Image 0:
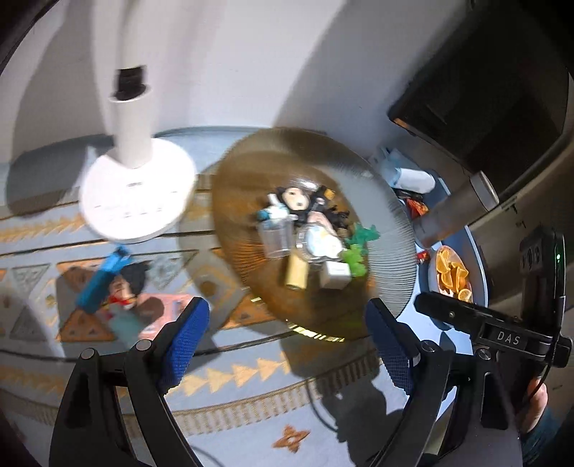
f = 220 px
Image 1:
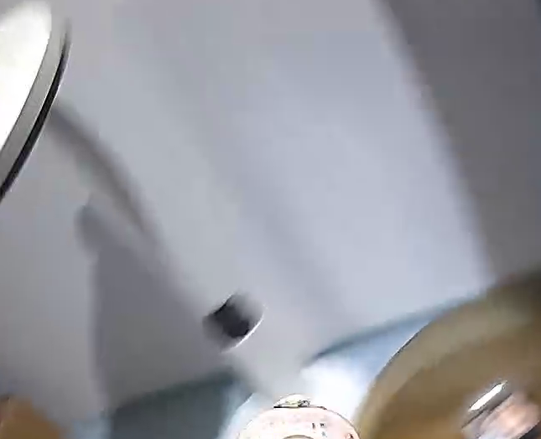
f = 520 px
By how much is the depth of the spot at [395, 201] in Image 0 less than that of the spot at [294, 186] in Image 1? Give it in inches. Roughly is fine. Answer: 5 inches
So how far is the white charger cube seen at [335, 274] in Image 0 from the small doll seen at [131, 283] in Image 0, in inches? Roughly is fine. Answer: roughly 9 inches
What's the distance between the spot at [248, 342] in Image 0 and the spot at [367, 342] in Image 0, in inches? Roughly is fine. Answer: roughly 6 inches
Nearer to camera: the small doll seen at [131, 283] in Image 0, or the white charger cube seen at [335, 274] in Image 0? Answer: the small doll
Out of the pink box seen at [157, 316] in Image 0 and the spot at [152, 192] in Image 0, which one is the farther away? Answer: the spot at [152, 192] in Image 0
